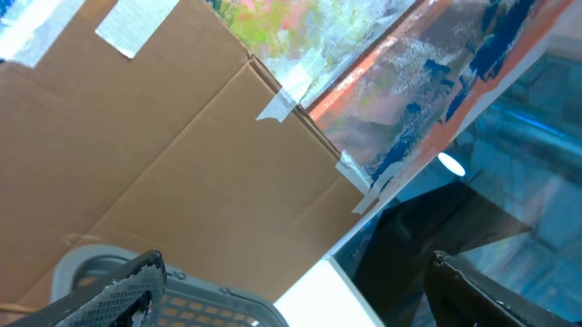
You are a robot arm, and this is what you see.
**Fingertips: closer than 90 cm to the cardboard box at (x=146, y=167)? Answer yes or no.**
Yes.

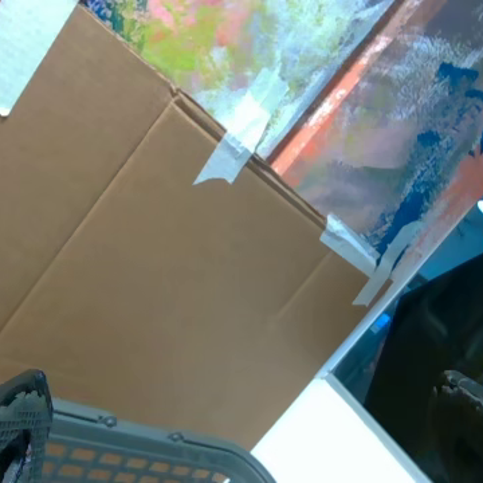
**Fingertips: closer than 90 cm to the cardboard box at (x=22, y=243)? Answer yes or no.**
Yes.

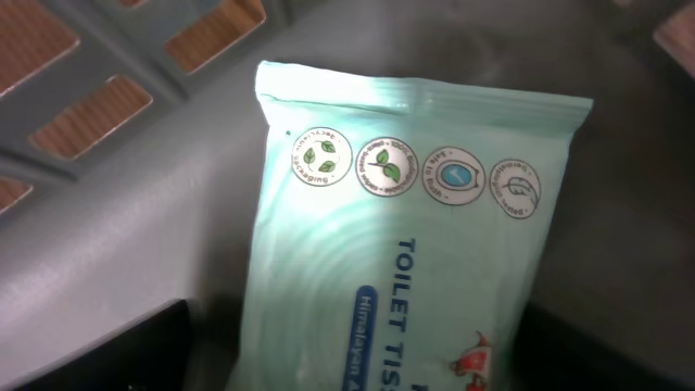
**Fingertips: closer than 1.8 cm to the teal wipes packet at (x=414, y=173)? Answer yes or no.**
No.

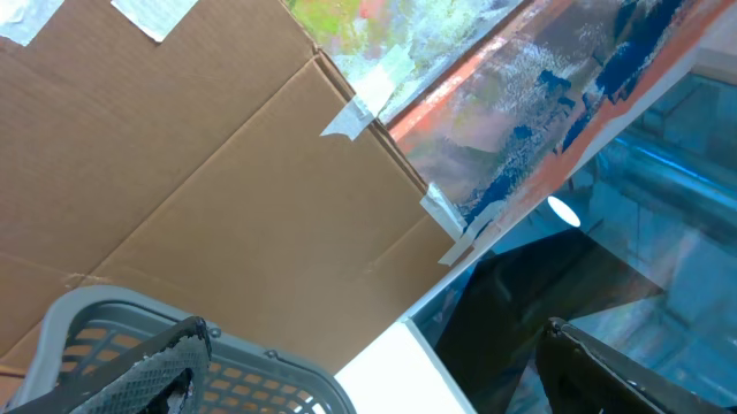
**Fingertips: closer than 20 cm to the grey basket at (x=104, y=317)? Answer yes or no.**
No.

